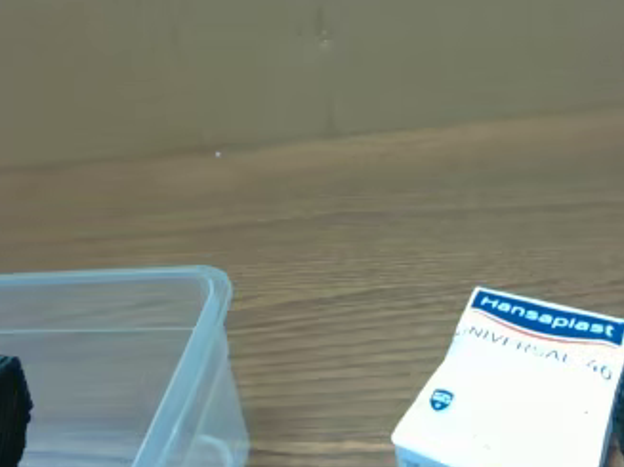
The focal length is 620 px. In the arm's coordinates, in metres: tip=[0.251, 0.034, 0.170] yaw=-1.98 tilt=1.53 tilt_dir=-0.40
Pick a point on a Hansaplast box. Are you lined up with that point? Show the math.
Hansaplast box: at (520, 397)
Where the gripper would land if lowered straight down: below the image
Error right in the image ≈ 0.063 m
Error up in the image ≈ 0.122 m
Image right, in the arm's axes = (cos(yaw), sin(yaw)) = (cos(-1.98), sin(-1.98)) = (-0.398, -0.917)
Image up, in the arm's axes = (-sin(yaw), cos(yaw)) = (0.917, -0.398)
Move = error right × image right + error up × image up = 0.063 × (-0.398, -0.917) + 0.122 × (0.917, -0.398) = (0.087, -0.106) m
Goal = tip + move = (0.251, 0.034) + (0.087, -0.106) = (0.338, -0.072) m
Distance to move = √(0.087² + (-0.106)²) = 0.137 m
Lined up (within 0.02 m)? 0.137 ≥ 0.02, so no
